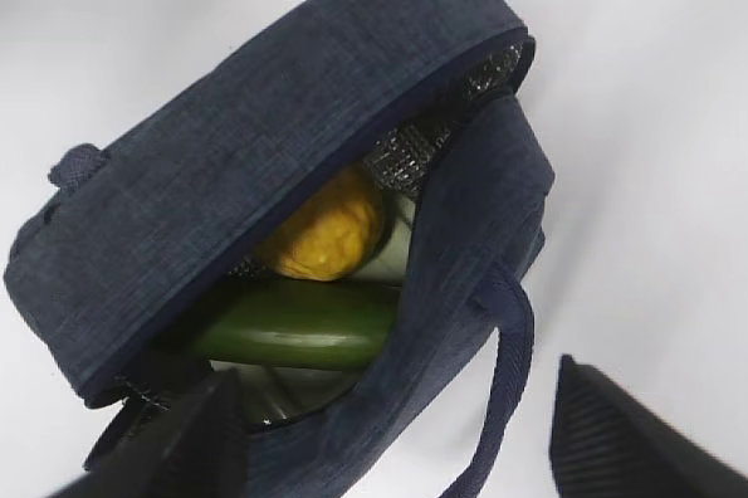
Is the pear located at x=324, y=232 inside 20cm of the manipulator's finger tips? Yep
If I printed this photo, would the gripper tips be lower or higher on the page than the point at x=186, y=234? Lower
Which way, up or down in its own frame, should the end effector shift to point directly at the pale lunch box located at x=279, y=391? down
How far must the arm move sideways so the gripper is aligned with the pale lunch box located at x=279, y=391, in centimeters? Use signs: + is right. -5.4
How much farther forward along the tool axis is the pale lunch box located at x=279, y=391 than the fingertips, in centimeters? 14.5
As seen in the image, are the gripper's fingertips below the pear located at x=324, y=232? Yep
